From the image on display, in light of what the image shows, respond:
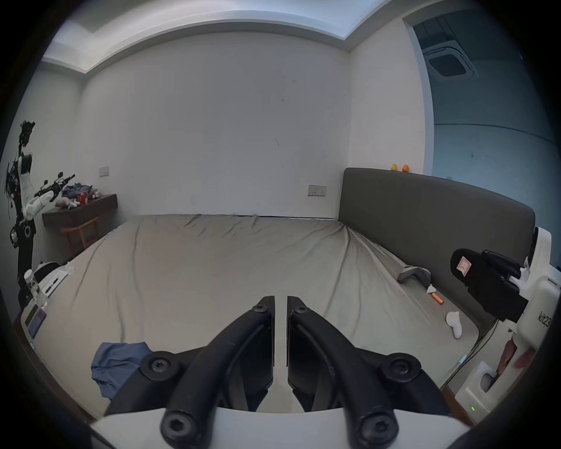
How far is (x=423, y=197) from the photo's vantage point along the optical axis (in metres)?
0.628

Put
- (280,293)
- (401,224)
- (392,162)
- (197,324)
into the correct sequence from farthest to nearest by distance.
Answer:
(392,162)
(401,224)
(280,293)
(197,324)

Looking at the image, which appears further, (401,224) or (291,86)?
(291,86)

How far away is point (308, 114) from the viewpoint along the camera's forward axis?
1.228 meters

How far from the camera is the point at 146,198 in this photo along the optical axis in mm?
1204

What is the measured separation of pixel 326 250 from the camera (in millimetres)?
913

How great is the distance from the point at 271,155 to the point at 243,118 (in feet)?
1.299

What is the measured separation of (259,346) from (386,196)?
1098 mm

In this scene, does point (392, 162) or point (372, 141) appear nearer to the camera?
point (392, 162)

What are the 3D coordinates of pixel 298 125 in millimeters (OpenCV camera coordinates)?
(153, -849, 1253)

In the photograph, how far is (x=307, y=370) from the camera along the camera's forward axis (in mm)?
65

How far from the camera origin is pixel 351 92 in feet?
3.875

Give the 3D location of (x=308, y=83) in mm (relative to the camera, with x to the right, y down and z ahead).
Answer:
(243, -1262, 1118)

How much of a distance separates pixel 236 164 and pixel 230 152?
0.372 ft

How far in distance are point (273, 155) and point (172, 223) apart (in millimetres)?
980

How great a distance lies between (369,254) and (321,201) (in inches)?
30.12

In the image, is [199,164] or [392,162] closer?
[392,162]

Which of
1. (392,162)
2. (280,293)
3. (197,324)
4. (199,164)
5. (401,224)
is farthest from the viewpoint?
(199,164)

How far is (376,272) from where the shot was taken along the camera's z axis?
710mm

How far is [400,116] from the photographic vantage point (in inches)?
29.19

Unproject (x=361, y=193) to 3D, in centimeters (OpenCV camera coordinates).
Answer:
(62.2, -24.4, 117.2)

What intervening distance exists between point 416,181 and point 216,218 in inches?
54.95

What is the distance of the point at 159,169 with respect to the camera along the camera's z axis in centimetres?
115.6
